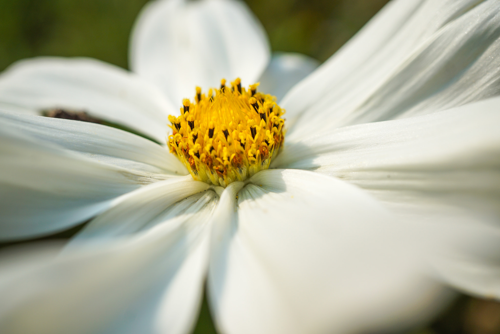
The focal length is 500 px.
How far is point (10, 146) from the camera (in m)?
0.04
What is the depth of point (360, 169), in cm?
4.5
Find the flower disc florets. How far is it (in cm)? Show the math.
Pixel: (227, 133)
Opposite edges: (170, 151), (283, 113)
Size in the image = √((283 - 170)² + (151 - 113)²) = 119 px
True size ≈ 1.2 cm
Depth = focal length × true size / size in the image = 500 × 1.2 / 119 = 5.0 cm
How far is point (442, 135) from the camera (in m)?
0.04
